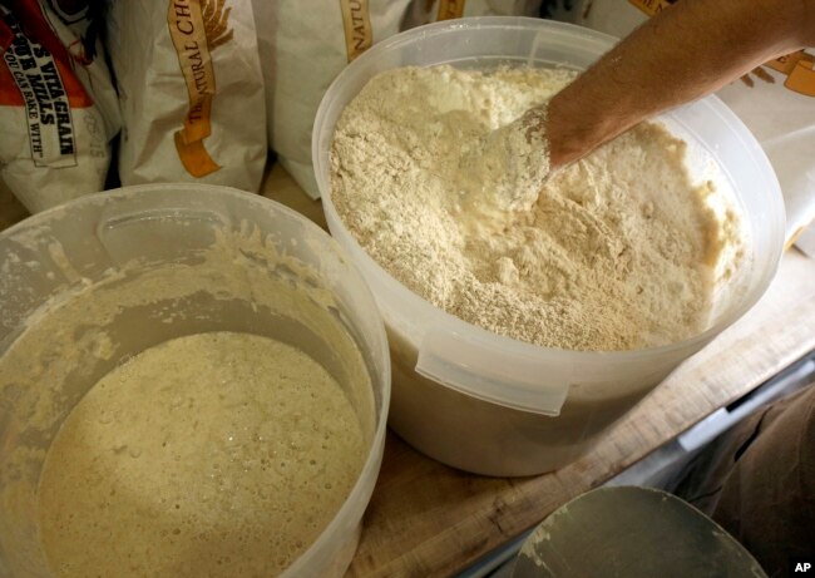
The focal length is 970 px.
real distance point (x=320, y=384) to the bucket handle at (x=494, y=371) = 19.3 centimetres
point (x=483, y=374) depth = 71.3 centimetres
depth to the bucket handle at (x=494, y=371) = 70.8 centimetres
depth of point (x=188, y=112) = 88.2 centimetres
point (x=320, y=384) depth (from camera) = 84.0 centimetres
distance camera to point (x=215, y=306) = 88.3 centimetres
